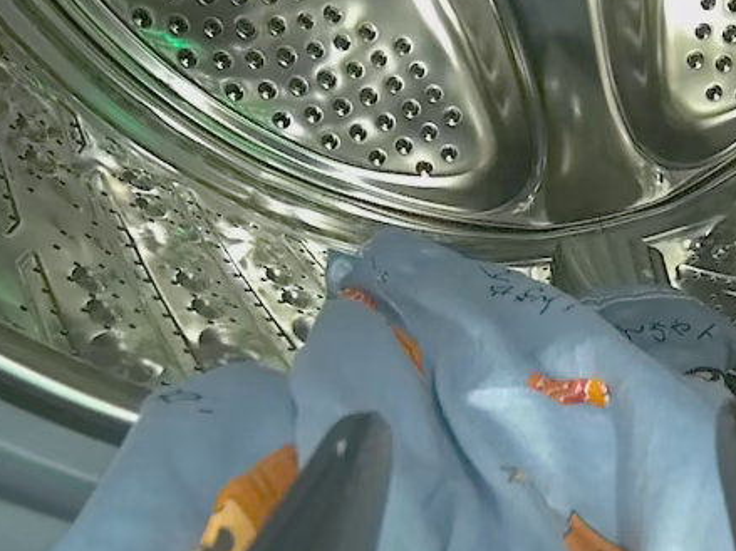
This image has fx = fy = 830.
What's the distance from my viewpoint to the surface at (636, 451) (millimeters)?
144 mm, roughly.

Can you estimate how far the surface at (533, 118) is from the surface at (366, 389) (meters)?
Roughly 0.332 m in a straight line.

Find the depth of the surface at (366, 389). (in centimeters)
The depth is 15.7 cm.

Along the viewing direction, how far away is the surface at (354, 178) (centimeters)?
It's 48.8 cm away.

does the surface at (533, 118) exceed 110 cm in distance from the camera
No.

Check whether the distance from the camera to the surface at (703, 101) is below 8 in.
No.

